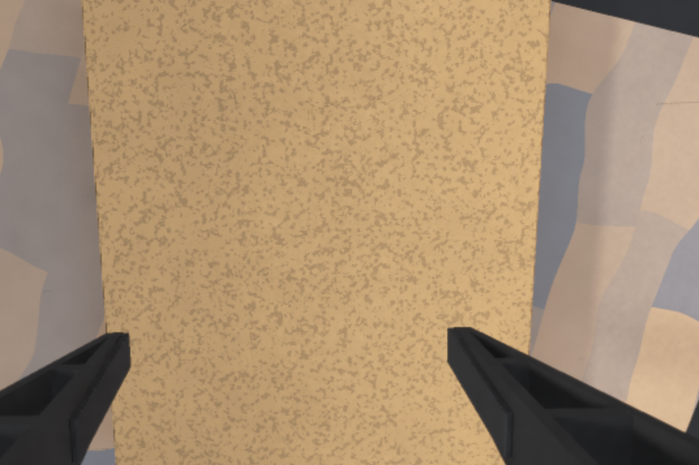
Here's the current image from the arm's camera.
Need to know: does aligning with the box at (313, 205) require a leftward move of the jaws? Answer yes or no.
no
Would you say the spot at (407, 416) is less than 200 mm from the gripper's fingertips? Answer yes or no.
yes
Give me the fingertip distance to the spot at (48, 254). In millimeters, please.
~146 mm
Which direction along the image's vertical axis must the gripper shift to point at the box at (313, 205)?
up
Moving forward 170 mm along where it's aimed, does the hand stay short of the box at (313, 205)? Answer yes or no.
no
